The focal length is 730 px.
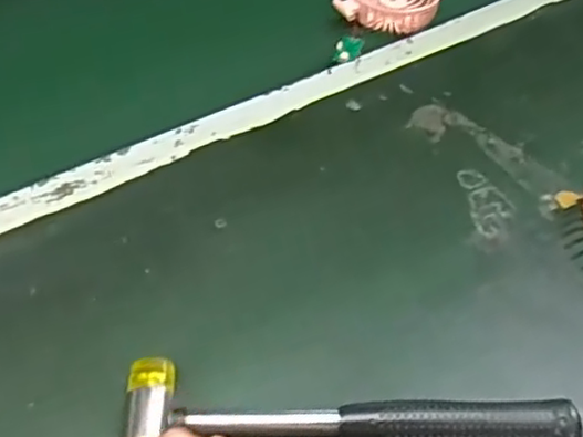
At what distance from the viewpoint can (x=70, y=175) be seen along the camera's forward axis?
51.9cm

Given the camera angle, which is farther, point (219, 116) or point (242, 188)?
point (219, 116)

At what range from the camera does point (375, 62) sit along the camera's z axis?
62.3 cm

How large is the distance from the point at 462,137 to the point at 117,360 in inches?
11.80

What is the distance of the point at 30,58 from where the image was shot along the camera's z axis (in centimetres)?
85.8

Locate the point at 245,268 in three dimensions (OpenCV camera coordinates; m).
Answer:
(-0.029, 0.030, 0.467)

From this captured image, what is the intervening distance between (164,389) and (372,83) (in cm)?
31.2

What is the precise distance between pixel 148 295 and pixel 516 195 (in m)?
0.266

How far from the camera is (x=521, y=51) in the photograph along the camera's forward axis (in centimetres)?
62.5

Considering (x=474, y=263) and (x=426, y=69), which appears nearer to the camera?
(x=474, y=263)

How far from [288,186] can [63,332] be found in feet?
0.575

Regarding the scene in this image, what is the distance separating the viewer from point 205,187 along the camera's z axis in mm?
505

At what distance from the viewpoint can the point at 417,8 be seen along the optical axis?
0.679 meters

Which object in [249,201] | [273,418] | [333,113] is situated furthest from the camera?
[333,113]

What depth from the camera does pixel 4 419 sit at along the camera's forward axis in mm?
401

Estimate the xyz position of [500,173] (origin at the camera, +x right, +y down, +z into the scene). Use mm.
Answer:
(156, -35, 537)

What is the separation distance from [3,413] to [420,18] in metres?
0.486

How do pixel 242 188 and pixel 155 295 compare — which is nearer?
pixel 155 295

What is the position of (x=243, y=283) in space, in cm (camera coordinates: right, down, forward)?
(-2.9, 3.9, 46.0)

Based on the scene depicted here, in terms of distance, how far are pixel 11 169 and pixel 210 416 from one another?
60.3 centimetres

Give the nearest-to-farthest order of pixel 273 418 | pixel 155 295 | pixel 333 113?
pixel 273 418 < pixel 155 295 < pixel 333 113

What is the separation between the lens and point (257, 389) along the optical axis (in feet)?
1.332

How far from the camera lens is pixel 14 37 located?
2.763 ft
